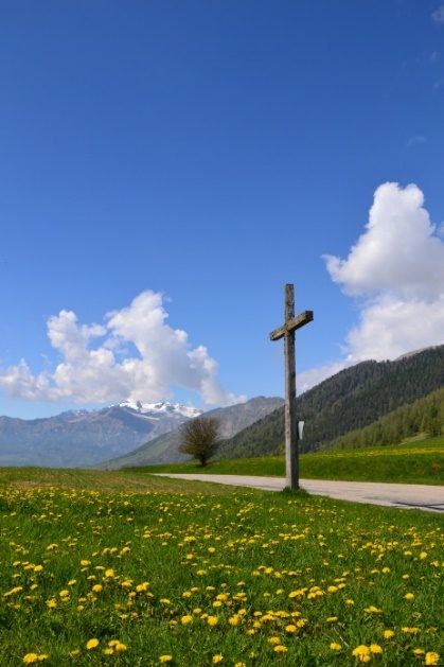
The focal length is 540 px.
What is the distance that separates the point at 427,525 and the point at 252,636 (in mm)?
10212

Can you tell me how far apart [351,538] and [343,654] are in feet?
19.7

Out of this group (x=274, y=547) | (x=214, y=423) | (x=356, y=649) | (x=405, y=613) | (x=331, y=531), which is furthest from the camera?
(x=214, y=423)

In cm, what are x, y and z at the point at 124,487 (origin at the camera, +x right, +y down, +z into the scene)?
(-414, 653, 2295)

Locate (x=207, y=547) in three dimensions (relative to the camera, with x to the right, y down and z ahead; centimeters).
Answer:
(-25, 367, 927)

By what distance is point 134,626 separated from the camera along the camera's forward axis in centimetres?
550

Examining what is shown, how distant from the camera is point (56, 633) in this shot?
5332mm

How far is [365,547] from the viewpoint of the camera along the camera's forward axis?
368 inches

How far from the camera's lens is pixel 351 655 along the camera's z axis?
15.7ft

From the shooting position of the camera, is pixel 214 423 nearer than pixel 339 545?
No

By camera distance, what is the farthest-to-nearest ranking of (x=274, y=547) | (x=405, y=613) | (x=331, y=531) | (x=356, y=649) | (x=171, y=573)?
(x=331, y=531), (x=274, y=547), (x=171, y=573), (x=405, y=613), (x=356, y=649)

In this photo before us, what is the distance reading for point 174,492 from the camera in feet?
67.7

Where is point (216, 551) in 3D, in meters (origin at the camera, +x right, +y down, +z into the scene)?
(-0.09, 3.58, 8.87)

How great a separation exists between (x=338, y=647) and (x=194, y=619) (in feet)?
5.19

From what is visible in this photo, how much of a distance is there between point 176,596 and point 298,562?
2495 millimetres

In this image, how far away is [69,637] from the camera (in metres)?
5.14

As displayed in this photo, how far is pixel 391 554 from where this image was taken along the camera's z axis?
892cm

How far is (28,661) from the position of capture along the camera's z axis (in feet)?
13.9

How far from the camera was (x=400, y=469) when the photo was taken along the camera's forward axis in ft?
132

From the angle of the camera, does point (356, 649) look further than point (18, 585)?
No

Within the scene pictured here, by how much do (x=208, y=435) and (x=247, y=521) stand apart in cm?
6124

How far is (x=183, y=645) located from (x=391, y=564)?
177 inches

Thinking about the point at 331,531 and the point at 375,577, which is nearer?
the point at 375,577
